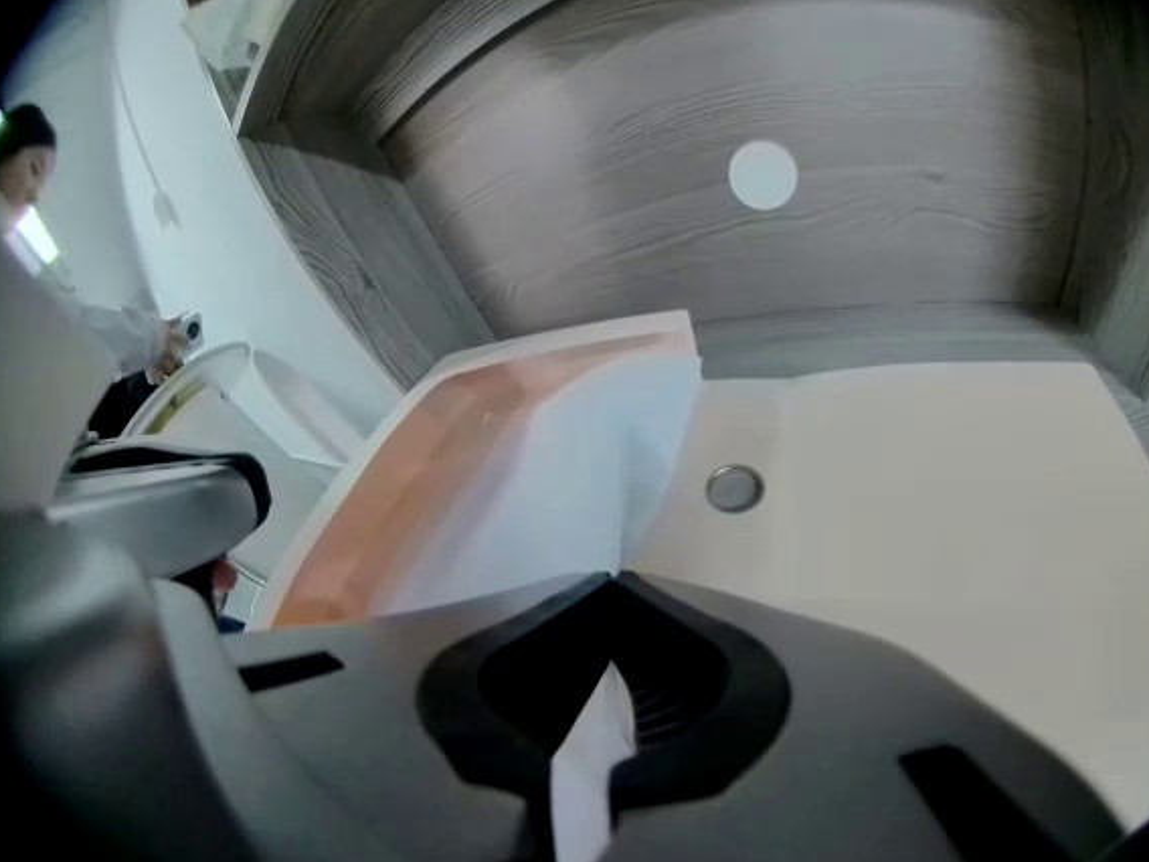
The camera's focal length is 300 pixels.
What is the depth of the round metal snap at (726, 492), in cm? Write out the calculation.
Physical size ≈ 2.9 cm
Edges: (708, 502), (759, 476)
Apparent size = √((759 − 708)² + (502 − 476)²) = 57 px
Depth = focal length × physical size / apparent size = 300 × 2.9 / 57 = 15.3 cm
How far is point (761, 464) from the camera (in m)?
0.150
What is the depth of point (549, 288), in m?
0.283
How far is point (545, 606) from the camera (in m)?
0.080
